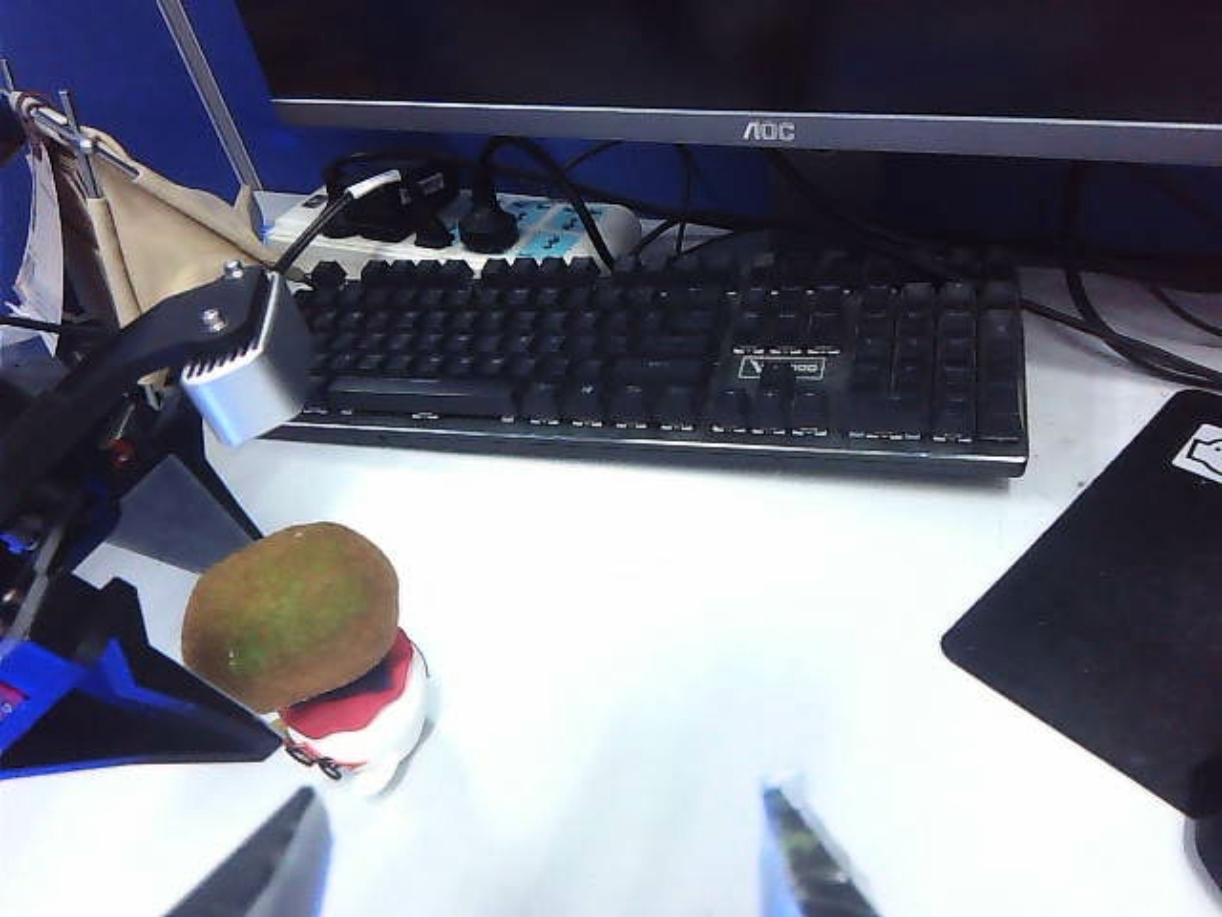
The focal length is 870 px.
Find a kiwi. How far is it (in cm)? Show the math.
Pixel: (294, 616)
Edges: (257, 541), (322, 692)
Size in pixels = sqrt((322 - 257)^2 + (692 - 541)^2) = 164 px
Real size ≈ 5.5 cm
Depth = focal length * real size / size in pixels = 870 * 5.5 / 164 = 29.2 cm
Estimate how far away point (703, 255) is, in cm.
49.6
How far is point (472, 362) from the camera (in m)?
0.477
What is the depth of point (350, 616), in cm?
28.8
